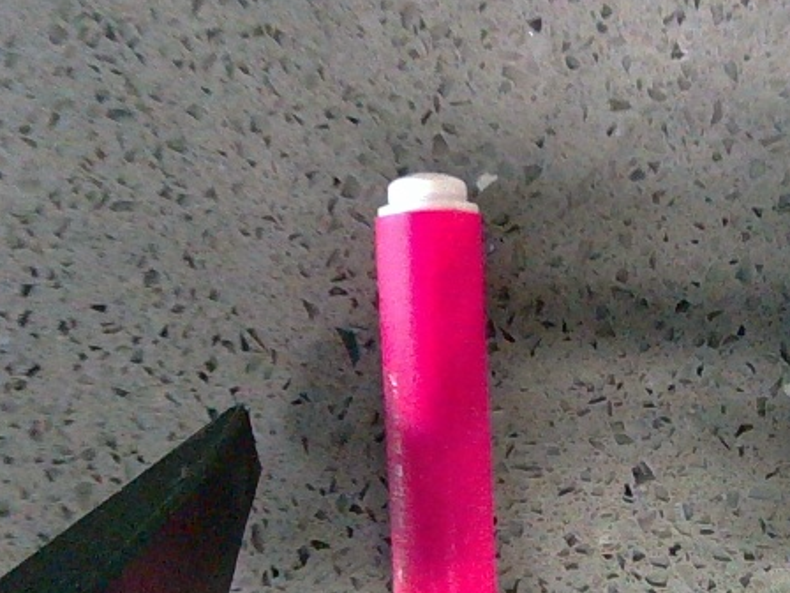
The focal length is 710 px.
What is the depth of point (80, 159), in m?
0.108
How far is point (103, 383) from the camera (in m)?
0.107
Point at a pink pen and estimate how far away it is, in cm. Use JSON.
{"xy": [431, 239], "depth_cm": 9.5}
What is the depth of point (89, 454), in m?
0.107
